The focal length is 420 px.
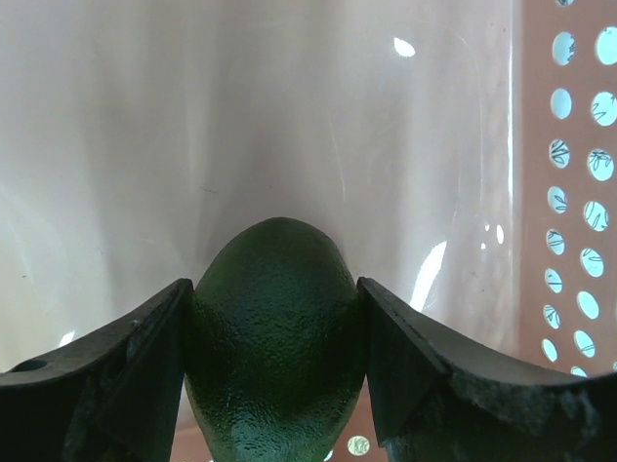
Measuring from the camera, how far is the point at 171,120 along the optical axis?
0.136 metres

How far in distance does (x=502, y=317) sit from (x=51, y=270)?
7.00 inches

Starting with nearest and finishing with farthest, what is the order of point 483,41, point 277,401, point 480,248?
point 277,401 < point 483,41 < point 480,248

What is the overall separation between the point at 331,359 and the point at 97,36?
0.119m

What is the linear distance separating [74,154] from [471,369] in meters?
0.133

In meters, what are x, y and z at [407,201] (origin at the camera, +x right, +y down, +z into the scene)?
(0.035, -0.011, 0.154)

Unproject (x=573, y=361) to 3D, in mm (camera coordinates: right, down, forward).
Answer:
(88, 44, 146)

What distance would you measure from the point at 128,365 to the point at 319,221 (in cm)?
8.7

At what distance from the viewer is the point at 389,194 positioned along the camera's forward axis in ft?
0.501

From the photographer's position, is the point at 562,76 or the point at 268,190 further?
the point at 268,190

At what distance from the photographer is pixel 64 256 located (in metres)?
0.149

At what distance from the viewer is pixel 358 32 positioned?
132 mm

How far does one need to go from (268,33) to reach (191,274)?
8.8cm

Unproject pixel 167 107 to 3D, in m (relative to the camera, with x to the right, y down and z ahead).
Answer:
(-0.046, -0.040, 0.134)

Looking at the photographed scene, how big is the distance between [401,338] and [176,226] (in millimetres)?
90

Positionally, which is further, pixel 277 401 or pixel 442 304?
pixel 442 304

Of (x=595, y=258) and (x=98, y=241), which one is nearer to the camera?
(x=595, y=258)

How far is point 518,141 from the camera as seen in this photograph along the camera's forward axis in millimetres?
147

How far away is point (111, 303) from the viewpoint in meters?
0.158

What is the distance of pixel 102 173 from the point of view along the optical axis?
0.140 m

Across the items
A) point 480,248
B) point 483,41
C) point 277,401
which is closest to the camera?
point 277,401

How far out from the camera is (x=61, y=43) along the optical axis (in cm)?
12.5

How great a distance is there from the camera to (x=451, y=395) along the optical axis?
0.071 m
